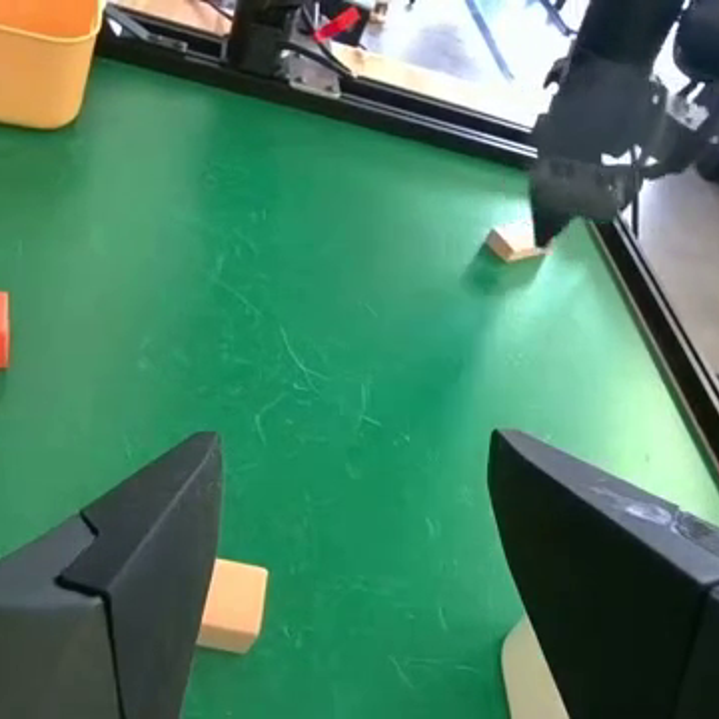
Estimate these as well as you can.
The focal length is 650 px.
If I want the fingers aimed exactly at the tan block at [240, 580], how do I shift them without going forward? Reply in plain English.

About 4.1 centimeters to the left and 13.0 centimeters down.

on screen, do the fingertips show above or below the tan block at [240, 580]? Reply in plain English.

The fingertips appear above the tan block at [240, 580] in the camera image.

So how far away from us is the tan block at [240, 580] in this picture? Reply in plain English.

Its depth is about 27.5 centimeters.

